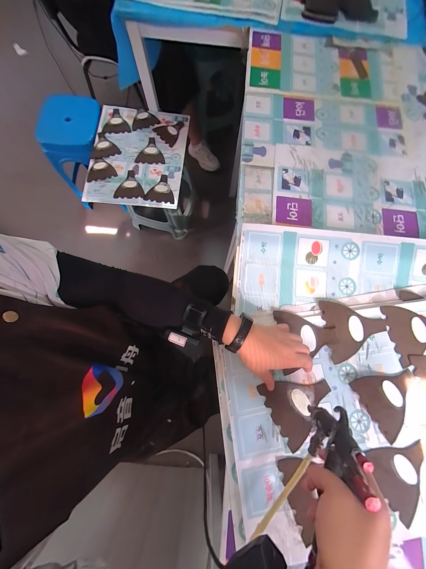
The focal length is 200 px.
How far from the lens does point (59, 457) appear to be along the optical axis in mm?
213

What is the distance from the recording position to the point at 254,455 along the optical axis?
0.352m

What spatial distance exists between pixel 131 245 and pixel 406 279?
4.357ft

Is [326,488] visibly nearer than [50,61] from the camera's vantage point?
Yes

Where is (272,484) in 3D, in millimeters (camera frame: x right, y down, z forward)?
(104, 349, 346)

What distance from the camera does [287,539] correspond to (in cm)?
32.5

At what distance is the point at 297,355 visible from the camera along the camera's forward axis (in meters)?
0.338

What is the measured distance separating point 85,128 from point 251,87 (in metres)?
0.805

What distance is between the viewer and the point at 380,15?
0.586 metres

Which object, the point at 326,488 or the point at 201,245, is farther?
the point at 201,245

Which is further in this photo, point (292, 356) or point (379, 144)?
point (379, 144)

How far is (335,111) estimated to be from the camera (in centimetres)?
51.0

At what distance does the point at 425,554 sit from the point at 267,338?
44.5 cm

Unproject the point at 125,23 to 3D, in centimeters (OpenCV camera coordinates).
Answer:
(-35.5, -105.0, 79.7)

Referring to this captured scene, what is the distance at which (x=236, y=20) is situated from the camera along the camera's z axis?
0.559m

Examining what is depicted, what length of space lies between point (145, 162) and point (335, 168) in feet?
2.480

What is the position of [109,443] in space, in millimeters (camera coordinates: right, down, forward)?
(-153, 235, 292)

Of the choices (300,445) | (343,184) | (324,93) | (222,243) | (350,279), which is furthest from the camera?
(222,243)

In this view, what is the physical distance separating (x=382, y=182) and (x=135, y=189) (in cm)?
83.7

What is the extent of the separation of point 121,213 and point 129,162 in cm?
48.7

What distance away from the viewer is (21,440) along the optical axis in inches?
7.04

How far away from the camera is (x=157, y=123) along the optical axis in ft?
3.047

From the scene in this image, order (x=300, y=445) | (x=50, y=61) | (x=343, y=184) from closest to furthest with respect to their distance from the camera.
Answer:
(x=300, y=445) < (x=343, y=184) < (x=50, y=61)
